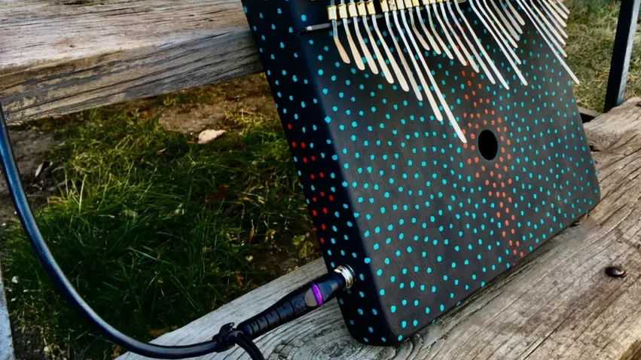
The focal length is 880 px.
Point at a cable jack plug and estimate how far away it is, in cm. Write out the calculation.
Location: (297, 303)
Opposite edges: (242, 332), (352, 273)
Size in the image = √((352 − 242)² + (332 − 273)²) = 125 px
True size ≈ 7.3 cm
Depth = focal length × true size ÷ size in the image = 880 × 7.3 ÷ 125 = 51.4 cm
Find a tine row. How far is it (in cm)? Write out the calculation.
Location: (441, 4)
Opposite edges: (329, 4), (568, 10)
Size in the image = √((568 − 329)² + (10 − 4)²) = 239 px
True size ≈ 15.3 cm
Depth = focal length × true size ÷ size in the image = 880 × 15.3 ÷ 239 = 56.3 cm
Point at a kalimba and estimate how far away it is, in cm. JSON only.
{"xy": [419, 103], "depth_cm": 56.3}
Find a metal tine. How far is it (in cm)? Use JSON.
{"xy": [428, 71], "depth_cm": 54.1}
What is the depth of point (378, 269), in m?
0.52
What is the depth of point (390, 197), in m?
0.53
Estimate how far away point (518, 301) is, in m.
0.58
